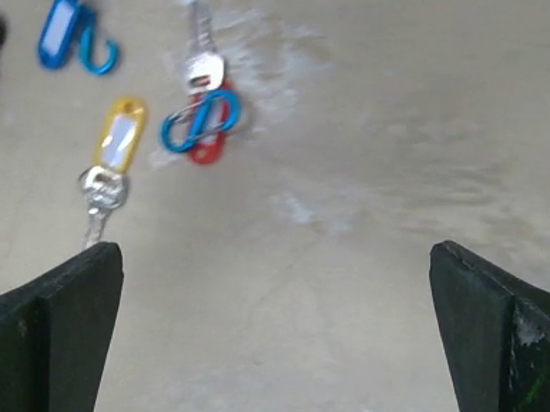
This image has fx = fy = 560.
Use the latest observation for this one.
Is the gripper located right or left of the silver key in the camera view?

Right.

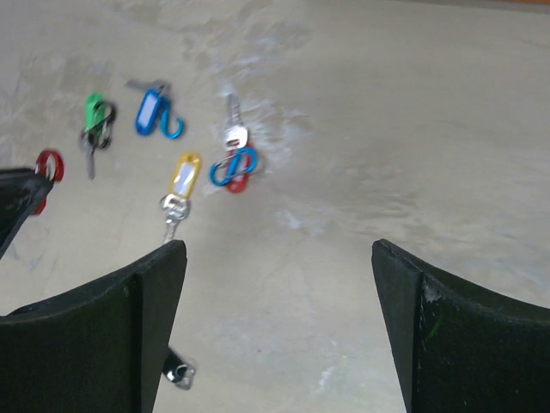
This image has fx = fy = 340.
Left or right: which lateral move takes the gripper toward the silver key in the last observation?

Left.

